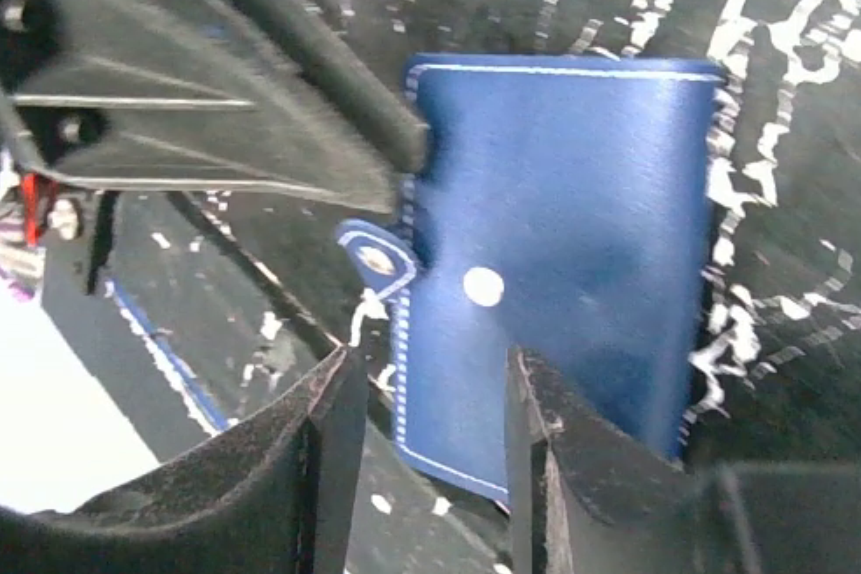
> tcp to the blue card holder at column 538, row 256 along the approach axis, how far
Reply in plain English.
Only counting the approach direction, the blue card holder at column 538, row 256 is forward of the fingertip plane by 3.0 cm.
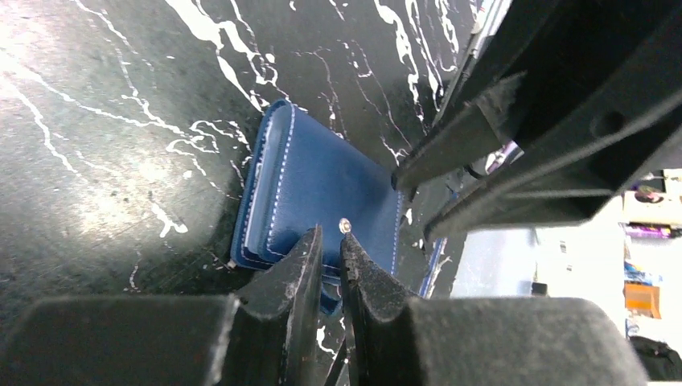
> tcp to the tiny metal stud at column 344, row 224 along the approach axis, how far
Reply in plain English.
Only counting the approach direction, the tiny metal stud at column 344, row 224 is forward of the fingertip plane by 2.3 cm.
